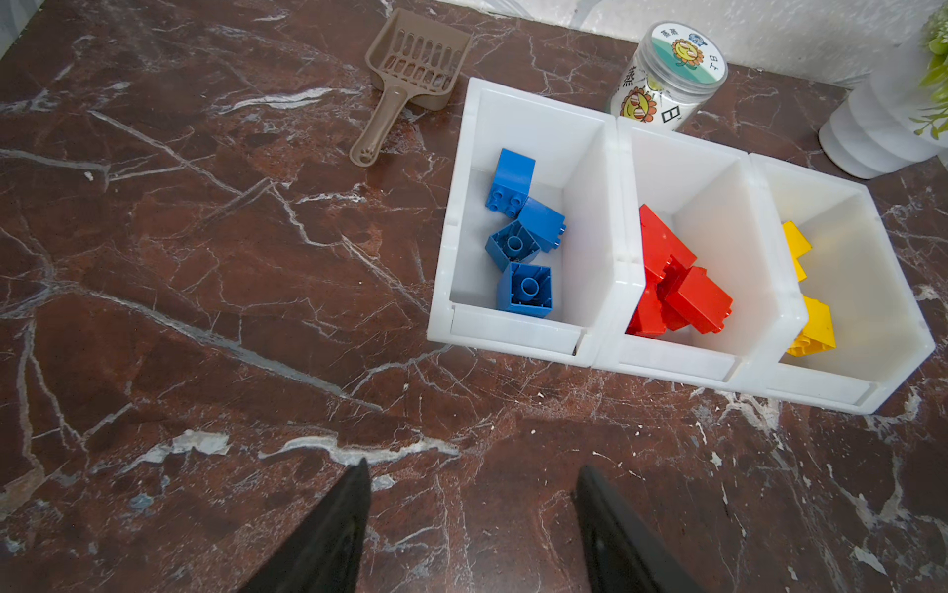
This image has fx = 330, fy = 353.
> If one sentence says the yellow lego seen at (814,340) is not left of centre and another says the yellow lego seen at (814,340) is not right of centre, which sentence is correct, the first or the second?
the first
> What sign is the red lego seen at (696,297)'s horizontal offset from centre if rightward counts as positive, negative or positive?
positive
